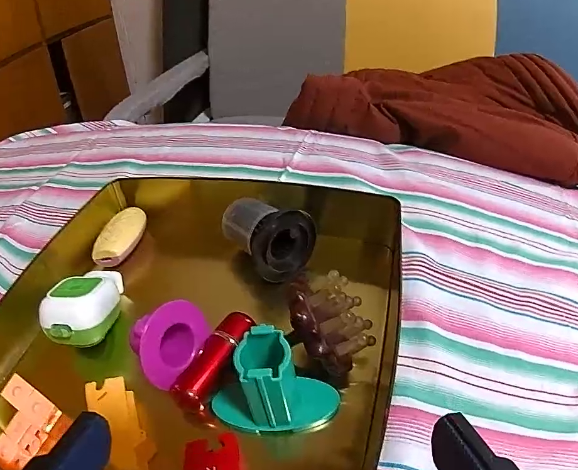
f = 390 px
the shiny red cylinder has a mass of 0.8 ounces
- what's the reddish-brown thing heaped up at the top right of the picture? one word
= blanket
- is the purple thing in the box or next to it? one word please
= in
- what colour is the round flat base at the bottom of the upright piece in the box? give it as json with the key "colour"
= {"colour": "teal"}
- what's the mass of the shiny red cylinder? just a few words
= 0.8 ounces
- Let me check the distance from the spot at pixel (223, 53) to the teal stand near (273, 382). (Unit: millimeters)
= 989
